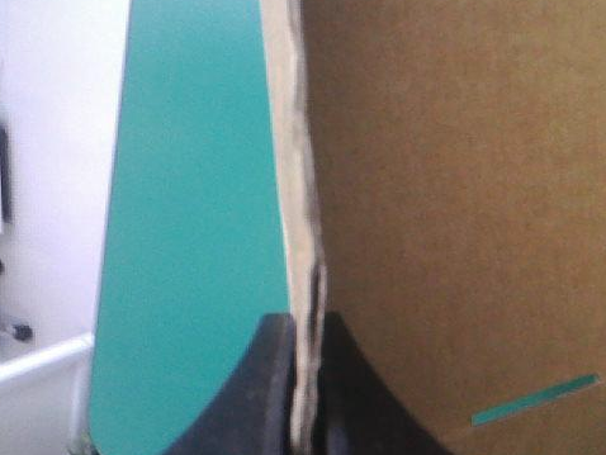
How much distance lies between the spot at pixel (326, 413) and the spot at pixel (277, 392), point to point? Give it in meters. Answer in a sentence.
Measured point to point, the spot at pixel (326, 413) and the spot at pixel (277, 392) are 0.008m apart.
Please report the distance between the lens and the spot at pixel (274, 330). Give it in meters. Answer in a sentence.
The z-distance from the camera to the spot at pixel (274, 330) is 0.108m.
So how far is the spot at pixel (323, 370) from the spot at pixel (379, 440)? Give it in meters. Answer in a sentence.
The Euclidean distance from the spot at pixel (323, 370) to the spot at pixel (379, 440) measures 0.020m.
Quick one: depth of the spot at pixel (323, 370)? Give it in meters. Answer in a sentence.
The distance between the lens and the spot at pixel (323, 370) is 0.095m.
